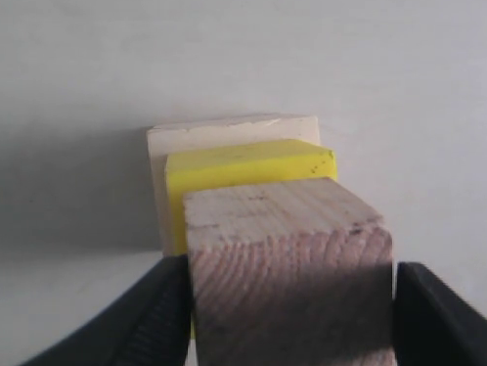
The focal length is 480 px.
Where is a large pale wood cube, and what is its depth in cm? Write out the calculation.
Pixel: (290, 257)
Opposite edges: (194, 309), (391, 293)
Apparent size = sqrt((391 - 194)^2 + (309 - 293)^2) = 198 px
True size ≈ 4.5 cm
Distance from the camera = focal length * true size / apparent size = 480 * 4.5 / 198 = 10.9 cm
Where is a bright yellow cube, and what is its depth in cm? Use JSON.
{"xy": [280, 160], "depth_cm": 16.8}
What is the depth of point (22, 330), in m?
0.29
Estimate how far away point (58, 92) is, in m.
0.28
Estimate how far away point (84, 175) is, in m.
0.28
